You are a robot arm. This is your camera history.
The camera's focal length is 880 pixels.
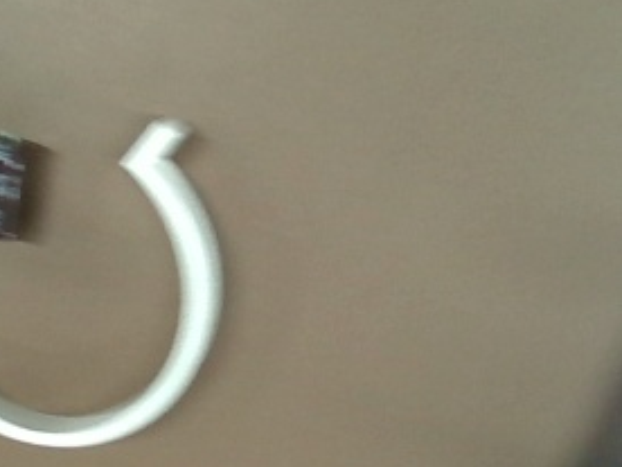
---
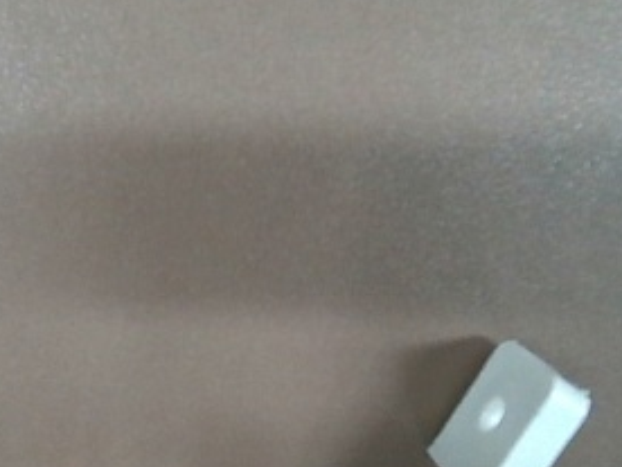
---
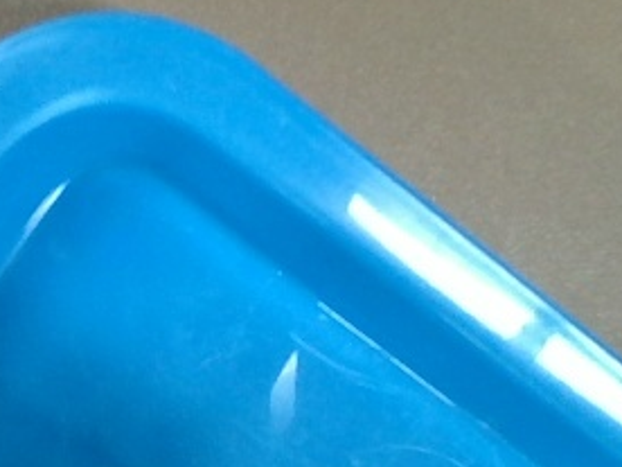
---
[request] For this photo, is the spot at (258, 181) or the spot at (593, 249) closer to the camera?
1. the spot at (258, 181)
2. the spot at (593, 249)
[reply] 1
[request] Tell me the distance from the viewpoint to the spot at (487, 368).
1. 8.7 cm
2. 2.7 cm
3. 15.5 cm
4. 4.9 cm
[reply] 3
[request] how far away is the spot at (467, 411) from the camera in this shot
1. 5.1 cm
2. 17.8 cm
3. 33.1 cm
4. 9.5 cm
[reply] 2
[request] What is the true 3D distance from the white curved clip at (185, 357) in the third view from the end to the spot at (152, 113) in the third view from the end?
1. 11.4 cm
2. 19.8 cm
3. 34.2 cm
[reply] 1
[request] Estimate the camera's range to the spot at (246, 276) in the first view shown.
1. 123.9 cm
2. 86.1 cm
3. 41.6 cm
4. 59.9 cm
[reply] 3
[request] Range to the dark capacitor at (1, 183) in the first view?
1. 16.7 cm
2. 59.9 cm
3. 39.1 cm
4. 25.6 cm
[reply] 3
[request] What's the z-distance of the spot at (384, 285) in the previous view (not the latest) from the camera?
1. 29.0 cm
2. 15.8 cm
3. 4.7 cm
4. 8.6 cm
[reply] 2
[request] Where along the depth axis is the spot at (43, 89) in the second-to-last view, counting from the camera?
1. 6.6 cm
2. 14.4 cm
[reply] 2
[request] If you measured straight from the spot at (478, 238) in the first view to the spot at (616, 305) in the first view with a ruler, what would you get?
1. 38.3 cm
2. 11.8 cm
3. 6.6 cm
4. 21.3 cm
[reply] 3
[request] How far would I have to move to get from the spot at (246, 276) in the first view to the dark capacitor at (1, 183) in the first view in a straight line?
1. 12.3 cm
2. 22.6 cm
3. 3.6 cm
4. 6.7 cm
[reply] 1
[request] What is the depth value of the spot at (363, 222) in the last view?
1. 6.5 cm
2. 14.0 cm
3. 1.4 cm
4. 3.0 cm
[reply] 2
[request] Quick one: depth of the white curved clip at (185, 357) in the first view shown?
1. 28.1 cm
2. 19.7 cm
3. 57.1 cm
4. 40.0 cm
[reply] 4
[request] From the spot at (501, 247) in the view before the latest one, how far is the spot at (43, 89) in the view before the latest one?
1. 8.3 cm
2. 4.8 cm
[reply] 1
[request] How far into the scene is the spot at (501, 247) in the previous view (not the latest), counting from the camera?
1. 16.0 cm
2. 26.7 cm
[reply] 1
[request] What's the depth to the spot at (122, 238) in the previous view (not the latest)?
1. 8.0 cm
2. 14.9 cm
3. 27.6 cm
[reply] 2
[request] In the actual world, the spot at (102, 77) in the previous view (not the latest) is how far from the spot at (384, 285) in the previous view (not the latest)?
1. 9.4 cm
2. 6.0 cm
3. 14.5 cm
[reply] 2
